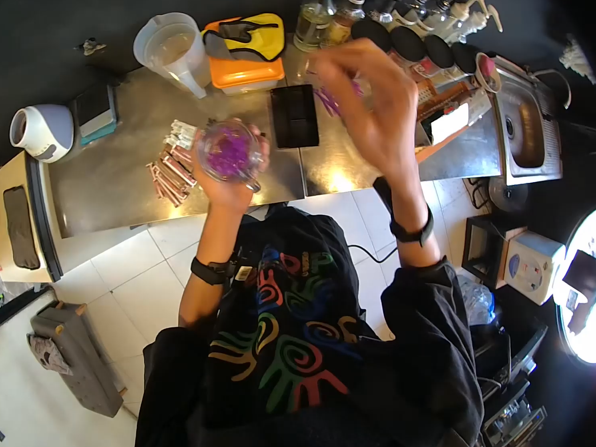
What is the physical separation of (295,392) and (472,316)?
5.848 feet

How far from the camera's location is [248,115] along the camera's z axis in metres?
0.565

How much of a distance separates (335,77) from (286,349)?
25.9 centimetres

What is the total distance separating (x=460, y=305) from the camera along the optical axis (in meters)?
0.293

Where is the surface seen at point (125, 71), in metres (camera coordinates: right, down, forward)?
(-0.455, -0.438, 0.462)

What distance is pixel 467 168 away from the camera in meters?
0.686

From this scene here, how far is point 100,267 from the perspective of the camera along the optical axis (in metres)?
1.292

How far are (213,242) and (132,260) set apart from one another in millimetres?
1397

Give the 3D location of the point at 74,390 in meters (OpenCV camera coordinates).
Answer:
(-1.827, 1.502, 1.056)

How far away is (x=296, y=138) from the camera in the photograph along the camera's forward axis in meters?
0.585

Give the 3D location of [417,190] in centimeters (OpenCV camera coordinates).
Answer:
(12.8, -3.4, 23.5)

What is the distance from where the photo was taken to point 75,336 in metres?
1.071

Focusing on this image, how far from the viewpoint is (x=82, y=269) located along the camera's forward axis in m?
1.275

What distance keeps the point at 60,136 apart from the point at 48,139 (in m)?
0.075

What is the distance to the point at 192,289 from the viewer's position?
0.344m

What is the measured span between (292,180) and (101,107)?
1.880 feet

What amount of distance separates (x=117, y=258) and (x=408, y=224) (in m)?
1.664

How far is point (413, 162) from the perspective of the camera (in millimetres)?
208
